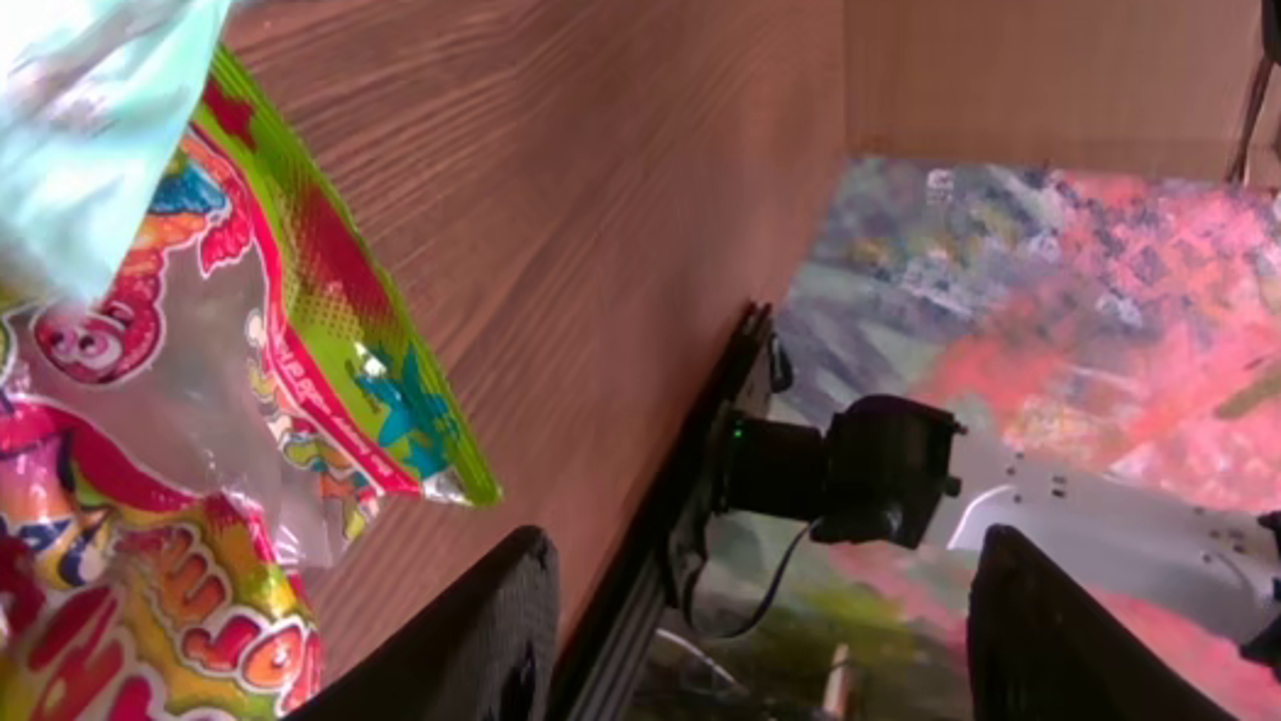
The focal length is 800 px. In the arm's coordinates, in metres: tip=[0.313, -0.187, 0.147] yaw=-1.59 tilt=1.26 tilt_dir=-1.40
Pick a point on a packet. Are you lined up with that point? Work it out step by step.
Packet: at (209, 411)
Going straight down, the gripper lands at: (52, 421)
Gap right in the image ≈ 0.023 m
Gap up in the image ≈ -0.008 m
Image right, in the arm's axes = (cos(yaw), sin(yaw)) = (cos(-1.59), sin(-1.59)) = (-0.019, -1.000)
Image up, in the arm's axes = (-sin(yaw), cos(yaw)) = (1.000, -0.019)
Move = gap right × image right + gap up × image up = 0.023 × (-0.019, -1.000) + (-0.008) × (1.000, -0.019) = (-0.008, -0.023) m
Target = tip + move = (0.313, -0.187) + (-0.008, -0.023) = (0.305, -0.210) m
Distance to move = √((-0.008)² + (-0.023)²) = 0.024 m
Lined up (within 0.02 m)? 0.024 ≥ 0.02, so no
